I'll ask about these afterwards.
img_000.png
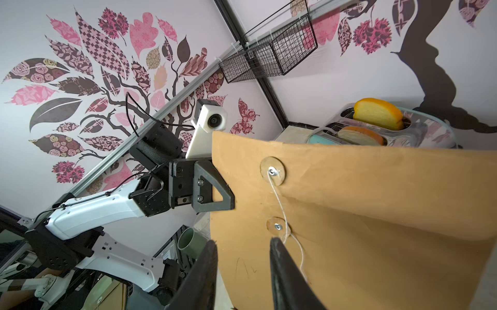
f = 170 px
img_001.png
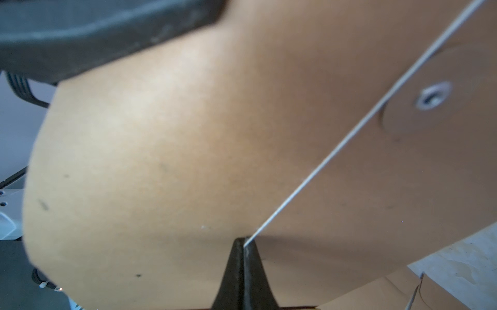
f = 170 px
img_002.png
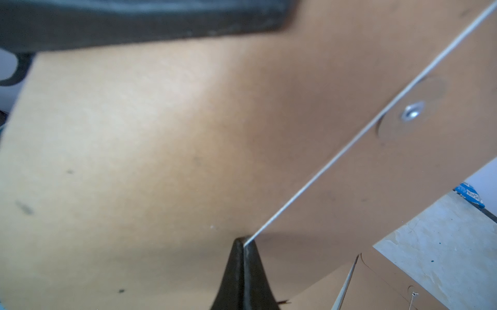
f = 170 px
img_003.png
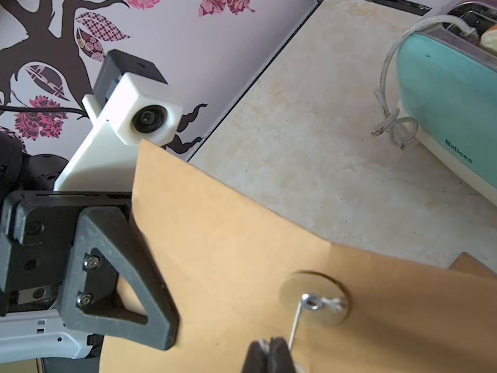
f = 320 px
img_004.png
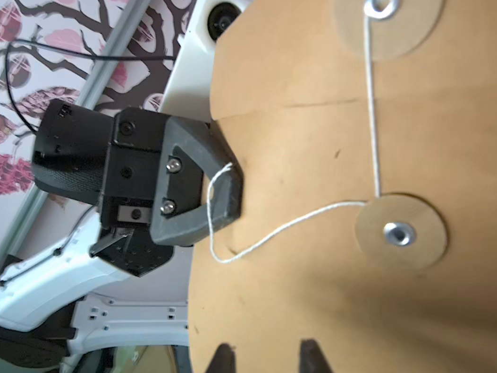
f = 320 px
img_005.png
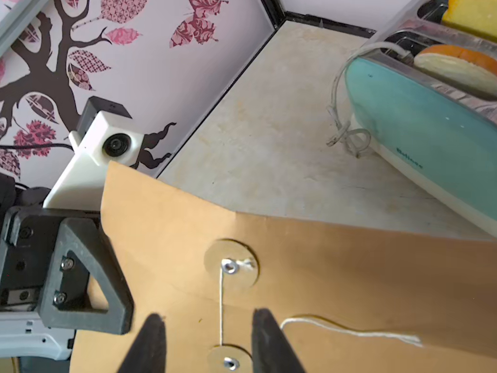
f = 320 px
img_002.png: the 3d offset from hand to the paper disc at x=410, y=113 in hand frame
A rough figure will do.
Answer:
0.06 m to the right; 0.07 m up; 0.00 m forward
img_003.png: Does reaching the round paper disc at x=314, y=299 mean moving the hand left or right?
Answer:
right
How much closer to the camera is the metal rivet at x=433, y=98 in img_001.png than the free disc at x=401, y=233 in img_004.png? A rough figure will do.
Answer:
0.02 m
